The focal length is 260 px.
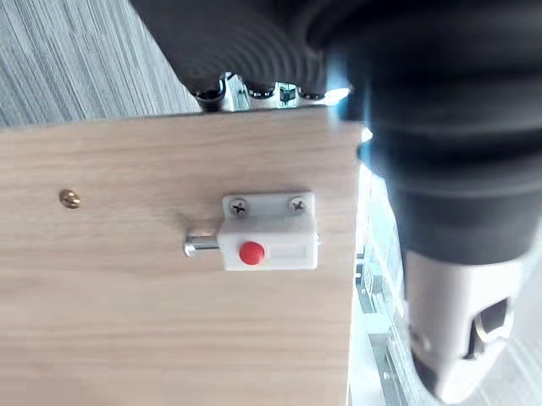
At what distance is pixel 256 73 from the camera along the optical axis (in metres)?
0.074

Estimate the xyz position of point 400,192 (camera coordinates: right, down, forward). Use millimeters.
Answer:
(30, -6, 65)

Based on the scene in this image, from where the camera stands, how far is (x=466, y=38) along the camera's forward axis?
4.2 cm

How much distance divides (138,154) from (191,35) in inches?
2.34

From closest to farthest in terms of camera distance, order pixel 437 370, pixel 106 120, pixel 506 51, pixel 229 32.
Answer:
pixel 506 51, pixel 229 32, pixel 437 370, pixel 106 120

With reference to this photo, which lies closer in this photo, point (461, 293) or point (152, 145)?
point (461, 293)

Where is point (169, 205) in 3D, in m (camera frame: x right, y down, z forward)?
(-0.048, -0.006, 0.121)

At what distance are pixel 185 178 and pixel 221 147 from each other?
22 millimetres

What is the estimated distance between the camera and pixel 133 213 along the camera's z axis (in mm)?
124

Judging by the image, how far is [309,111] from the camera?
100 mm

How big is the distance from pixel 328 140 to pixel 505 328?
3.18 inches

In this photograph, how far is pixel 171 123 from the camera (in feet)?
0.344

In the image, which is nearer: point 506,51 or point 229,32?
point 506,51

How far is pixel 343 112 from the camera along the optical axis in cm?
7.3

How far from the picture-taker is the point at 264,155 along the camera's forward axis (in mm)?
108

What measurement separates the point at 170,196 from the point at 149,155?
0.063ft

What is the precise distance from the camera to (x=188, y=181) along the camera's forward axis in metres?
0.114
